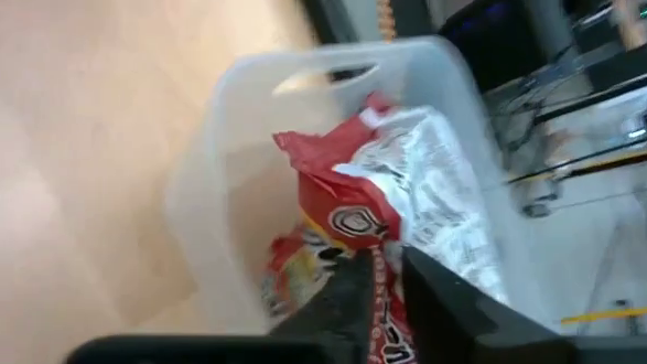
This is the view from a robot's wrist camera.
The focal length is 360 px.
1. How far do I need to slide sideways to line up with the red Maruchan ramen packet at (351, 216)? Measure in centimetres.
left 1.1 centimetres
